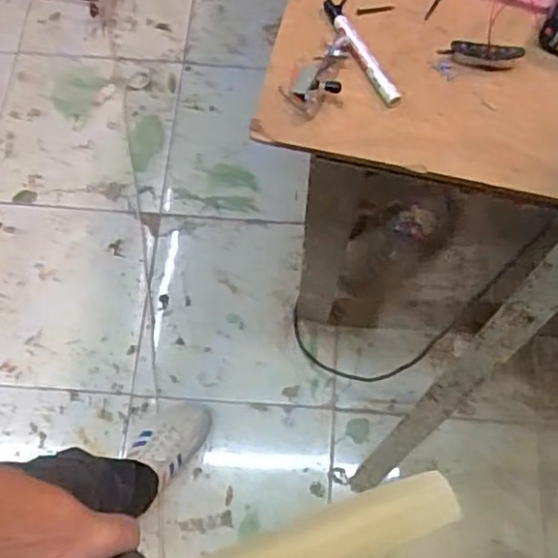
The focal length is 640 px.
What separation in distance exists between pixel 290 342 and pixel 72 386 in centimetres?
43.7

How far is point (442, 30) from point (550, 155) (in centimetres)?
18.2

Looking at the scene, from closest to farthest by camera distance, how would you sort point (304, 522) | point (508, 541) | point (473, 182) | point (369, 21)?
point (304, 522), point (473, 182), point (369, 21), point (508, 541)

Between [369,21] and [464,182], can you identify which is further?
[369,21]

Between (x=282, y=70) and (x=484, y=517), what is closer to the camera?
(x=282, y=70)

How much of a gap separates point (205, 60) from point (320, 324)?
69.3 centimetres

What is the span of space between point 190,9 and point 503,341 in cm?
124.8

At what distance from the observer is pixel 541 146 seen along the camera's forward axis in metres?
0.636

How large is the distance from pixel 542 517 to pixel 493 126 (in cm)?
83.4

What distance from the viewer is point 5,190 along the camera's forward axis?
1433 mm

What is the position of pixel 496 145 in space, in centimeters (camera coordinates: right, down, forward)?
(21.8, -13.3, 63.7)

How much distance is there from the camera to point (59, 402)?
1.262 metres

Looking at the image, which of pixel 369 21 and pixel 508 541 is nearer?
pixel 369 21

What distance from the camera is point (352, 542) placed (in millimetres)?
377

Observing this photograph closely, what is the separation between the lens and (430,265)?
131.9cm

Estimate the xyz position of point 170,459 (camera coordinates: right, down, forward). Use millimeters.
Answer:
(-197, 332, 1179)

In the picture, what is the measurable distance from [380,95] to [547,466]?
34.81 inches

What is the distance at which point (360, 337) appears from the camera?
4.234ft

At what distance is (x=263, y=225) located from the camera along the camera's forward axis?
54.61 inches

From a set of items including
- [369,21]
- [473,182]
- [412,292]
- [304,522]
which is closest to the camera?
[304,522]

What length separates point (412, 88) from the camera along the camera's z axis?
2.172ft

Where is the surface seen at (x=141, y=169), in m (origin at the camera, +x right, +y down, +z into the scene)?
(-0.302, -0.241, 1.448)

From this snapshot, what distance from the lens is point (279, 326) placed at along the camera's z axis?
1313 mm
